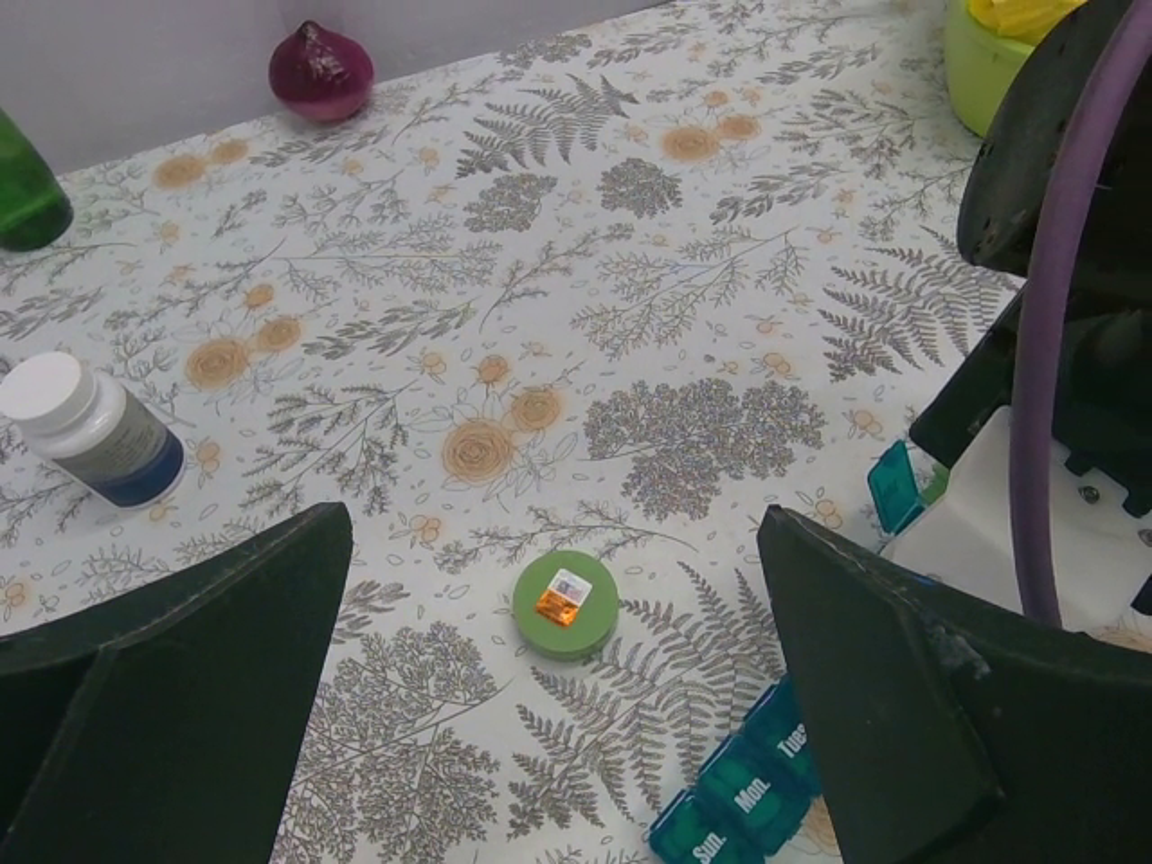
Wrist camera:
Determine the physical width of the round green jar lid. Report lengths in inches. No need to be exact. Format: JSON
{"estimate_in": 2}

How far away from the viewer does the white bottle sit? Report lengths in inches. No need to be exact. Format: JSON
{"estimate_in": 13}

